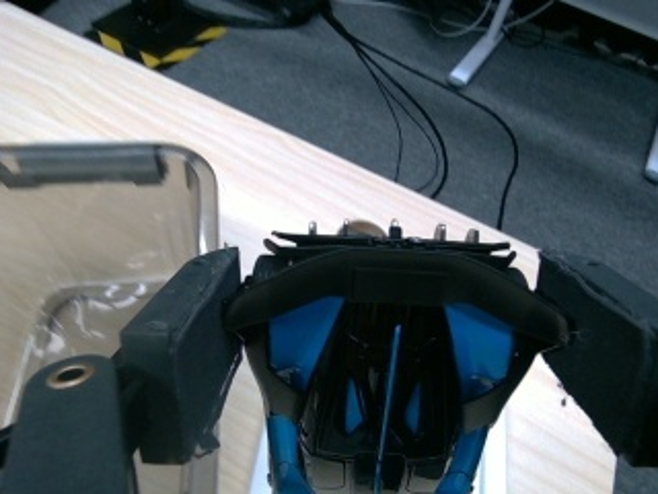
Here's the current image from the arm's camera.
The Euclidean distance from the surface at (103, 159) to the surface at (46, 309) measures 14.5cm.
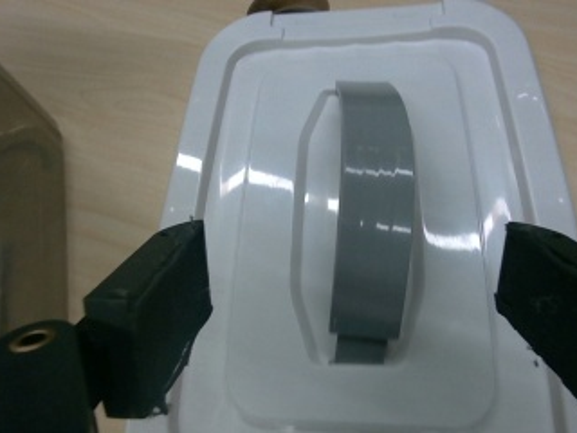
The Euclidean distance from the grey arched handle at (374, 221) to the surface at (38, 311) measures 15.4cm.
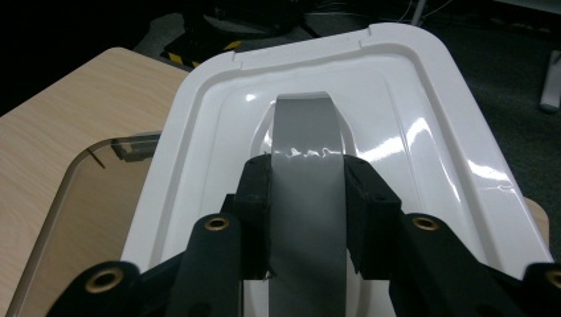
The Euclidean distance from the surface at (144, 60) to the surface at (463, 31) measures 185.0cm.
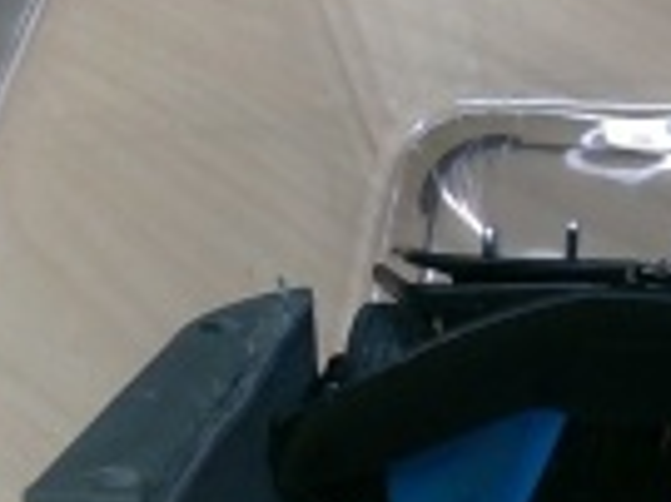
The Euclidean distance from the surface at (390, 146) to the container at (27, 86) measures 14.9cm.
